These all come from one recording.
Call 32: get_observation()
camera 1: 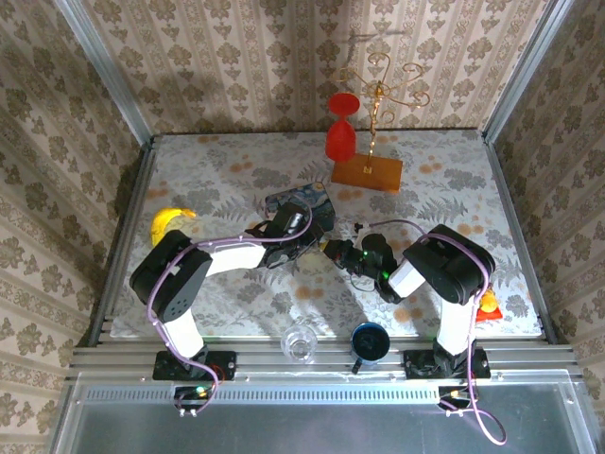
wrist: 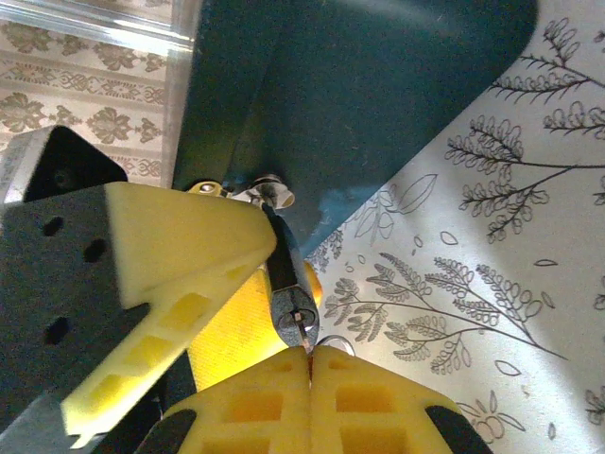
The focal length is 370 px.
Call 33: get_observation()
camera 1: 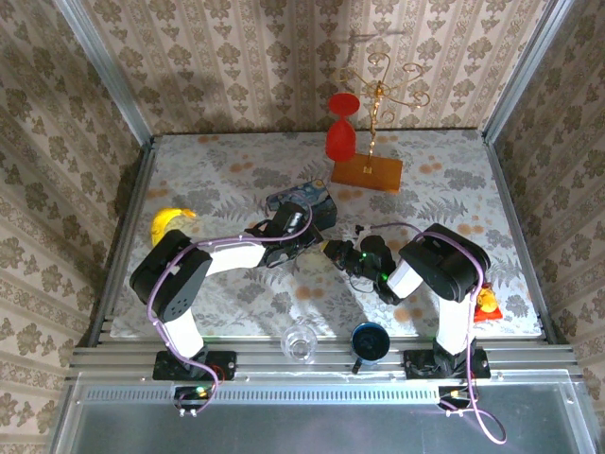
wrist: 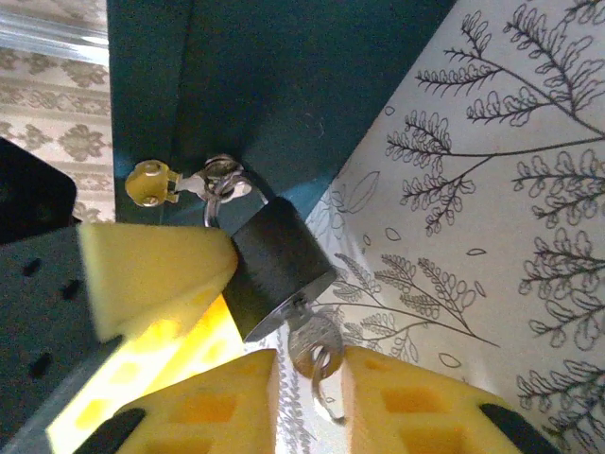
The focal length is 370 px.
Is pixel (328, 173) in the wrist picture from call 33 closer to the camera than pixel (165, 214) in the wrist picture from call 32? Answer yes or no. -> no
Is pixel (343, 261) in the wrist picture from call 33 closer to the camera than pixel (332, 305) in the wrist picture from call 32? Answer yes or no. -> yes
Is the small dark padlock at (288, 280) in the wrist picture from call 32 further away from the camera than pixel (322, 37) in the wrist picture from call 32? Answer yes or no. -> yes
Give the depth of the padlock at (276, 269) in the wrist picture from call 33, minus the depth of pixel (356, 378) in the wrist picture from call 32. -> 24 millimeters
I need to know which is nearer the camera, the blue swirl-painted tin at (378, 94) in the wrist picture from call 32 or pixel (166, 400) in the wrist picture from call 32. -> the blue swirl-painted tin at (378, 94) in the wrist picture from call 32
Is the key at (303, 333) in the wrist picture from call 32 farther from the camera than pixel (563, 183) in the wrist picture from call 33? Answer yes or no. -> yes
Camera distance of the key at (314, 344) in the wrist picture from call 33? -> roughly 99 millimeters
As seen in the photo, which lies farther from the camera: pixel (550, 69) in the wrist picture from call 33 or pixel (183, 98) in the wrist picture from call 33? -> pixel (183, 98) in the wrist picture from call 33
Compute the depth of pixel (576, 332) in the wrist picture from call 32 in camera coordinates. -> roughly 74 millimeters
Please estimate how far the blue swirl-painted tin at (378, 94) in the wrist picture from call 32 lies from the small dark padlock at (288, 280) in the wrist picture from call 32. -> roughly 55 millimeters
